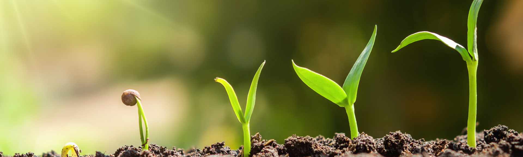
Looking through the camera, the pale green seedling stem @ column 471, row 102 is about 10.5 cm away.
From the image, the width of the light green sprout @ column 335, row 88 is estimated at 2.6 cm.
The real-world length of the pale green seedling stem @ column 471, row 102 comes to approximately 2.5 cm.
